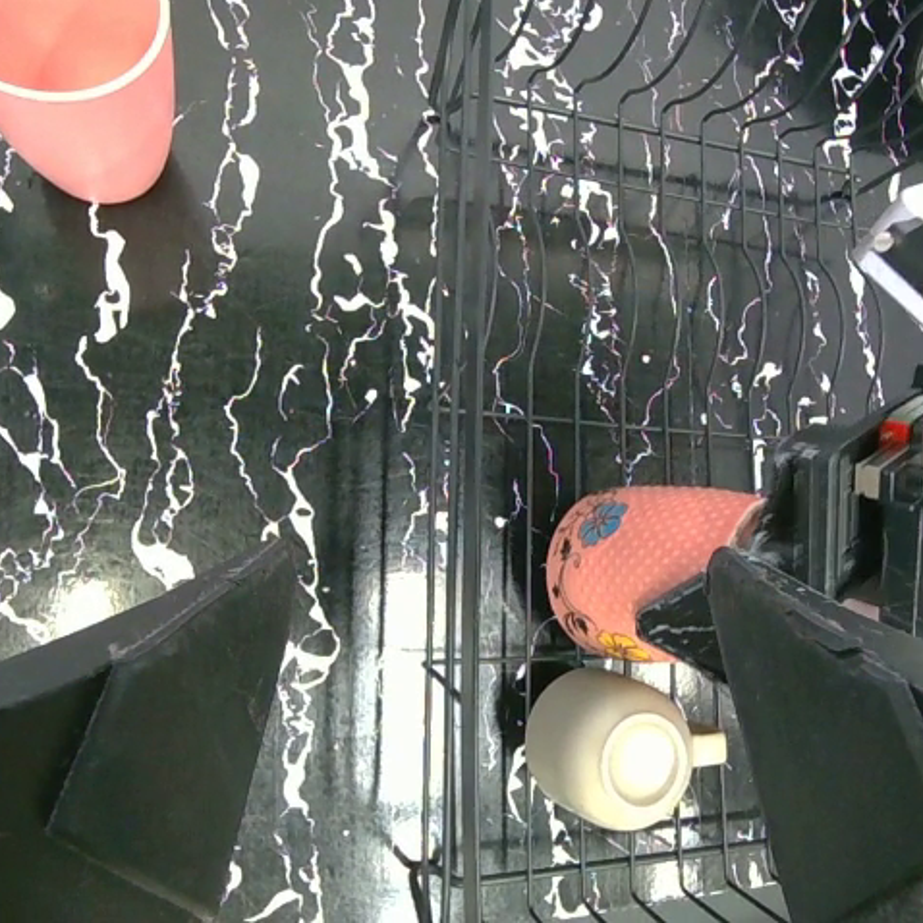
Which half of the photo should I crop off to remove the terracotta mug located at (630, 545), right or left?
right

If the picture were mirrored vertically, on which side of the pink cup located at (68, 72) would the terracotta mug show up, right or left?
right

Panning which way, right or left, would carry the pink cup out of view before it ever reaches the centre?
right

